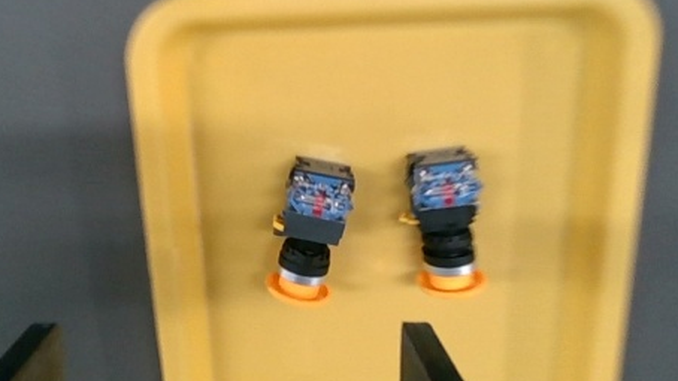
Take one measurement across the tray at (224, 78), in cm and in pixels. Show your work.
True span ≈ 26.9 cm
Opposite edges: (147, 249), (638, 224)
Span in pixels = √((638 − 147)² + (249 − 224)²) = 492 px
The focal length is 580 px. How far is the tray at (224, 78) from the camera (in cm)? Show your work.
Depth = focal length × true span ÷ span in pixels = 580 × 26.9 ÷ 492 = 31.7 cm
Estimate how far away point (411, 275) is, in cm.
35.2
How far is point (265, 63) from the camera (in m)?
0.322
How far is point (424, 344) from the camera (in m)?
0.135
